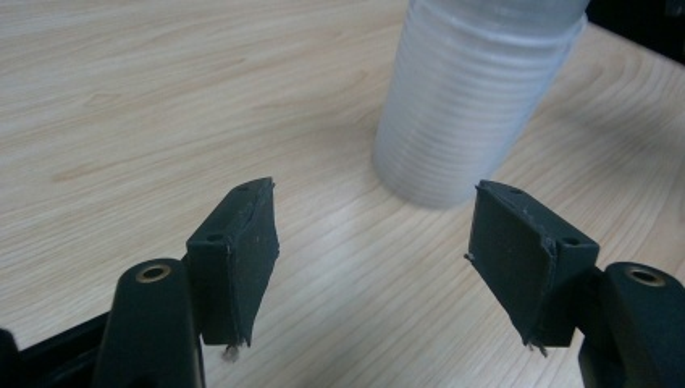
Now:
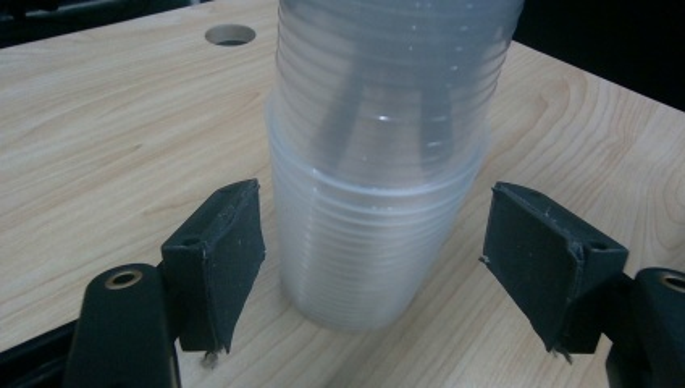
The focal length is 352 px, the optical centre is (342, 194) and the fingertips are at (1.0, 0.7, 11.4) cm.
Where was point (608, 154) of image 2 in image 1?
[659, 115]
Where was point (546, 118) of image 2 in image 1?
[602, 80]
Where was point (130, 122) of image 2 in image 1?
[233, 41]
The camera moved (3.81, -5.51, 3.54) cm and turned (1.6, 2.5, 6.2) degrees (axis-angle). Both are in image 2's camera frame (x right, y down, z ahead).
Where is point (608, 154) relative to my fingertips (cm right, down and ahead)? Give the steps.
Same point in image 1: (659, 115)
Lens distortion: small
Corrected for the turn = (659, 115) rotated by (-1.6, -2.5, -6.2) degrees = (621, 96)
Shift in y = 96 - 154 = -58 px
Pixels from centre = 96 - 194 = -98 px
Depth = (focal length × move down - pixels from centre × move ahead) / shift = (352 × (-5.51) - (-98) × 3.54) / (-58) = (-1939.52 - (-346.92)) / (-58) = -1592.6 / (-58) = 27.5 cm
Right of the camera ≈ 21.0 cm
Down from the camera ≈ -3.2 cm
Offset = (right, down, depth) - fingertips = (21.0, -3.2, 27.5) - (1.0, 0.7, 11.4) = (20.0, -3.9, 16.1) cm
Between the fingers? no
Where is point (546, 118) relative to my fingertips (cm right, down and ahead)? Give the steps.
Same point in image 1: (602, 80)
Lens distortion: small
Corrected for the turn = (602, 80) rotated by (-1.6, -2.5, -6.2) degrees = (564, 68)
Shift in y = 68 - 118 = -50 px
Pixels from centre = 68 - 194 = -126 px
Depth = (focal length × move down - pixels from centre × move ahead) / shift = (352 × (-5.51) - (-126) × 3.54) / (-50) = (-1939.52 - (-446.04)) / (-50) = -1493.48 / (-50) = 29.9 cm
Right of the camera = (x - centre x) × depth / focal length = (546 - 342) × 29.9 / 352 = 17.3 cm
Down from the camera = (y - centre y) × depth / focal length = (118 - 194) × 29.9 / 352 = -6.5 cm
Offset = (right, down, depth) - fingertips = (17.3, -6.5, 29.9) - (1.0, 0.7, 11.4) = (16.3, -7.2, 18.5) cm
Between the fingers? no
